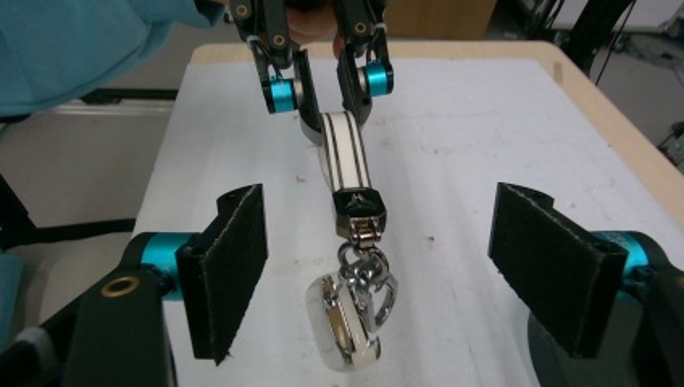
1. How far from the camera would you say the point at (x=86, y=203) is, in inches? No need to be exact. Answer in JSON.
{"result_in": 40}
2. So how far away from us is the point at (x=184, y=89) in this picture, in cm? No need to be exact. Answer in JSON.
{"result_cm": 43}
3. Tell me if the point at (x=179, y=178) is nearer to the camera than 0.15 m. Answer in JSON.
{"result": false}
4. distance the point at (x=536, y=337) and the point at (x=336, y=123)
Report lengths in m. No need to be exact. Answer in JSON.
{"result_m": 0.22}
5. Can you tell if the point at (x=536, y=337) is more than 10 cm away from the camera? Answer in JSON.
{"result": true}
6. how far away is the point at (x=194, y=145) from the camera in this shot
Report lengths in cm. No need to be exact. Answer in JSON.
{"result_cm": 37}
